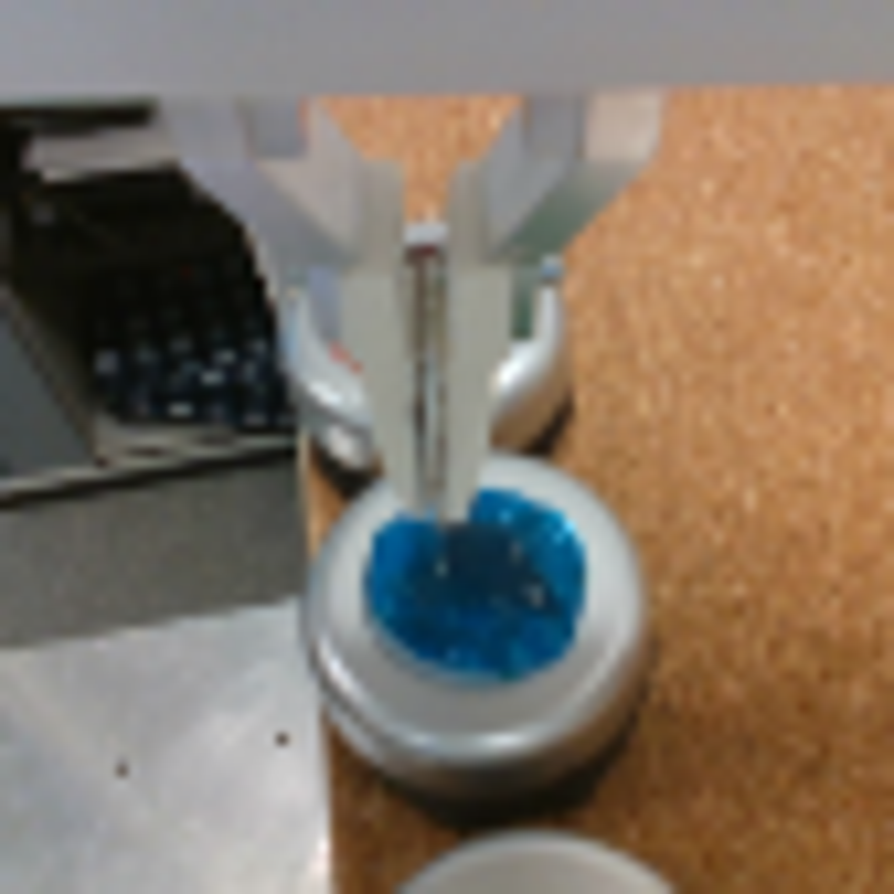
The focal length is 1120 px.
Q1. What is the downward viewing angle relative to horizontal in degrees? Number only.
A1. 53

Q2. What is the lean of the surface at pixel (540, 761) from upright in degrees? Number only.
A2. 17

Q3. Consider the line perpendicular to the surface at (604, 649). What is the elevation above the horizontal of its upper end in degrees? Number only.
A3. 70

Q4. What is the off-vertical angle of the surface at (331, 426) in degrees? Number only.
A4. 7

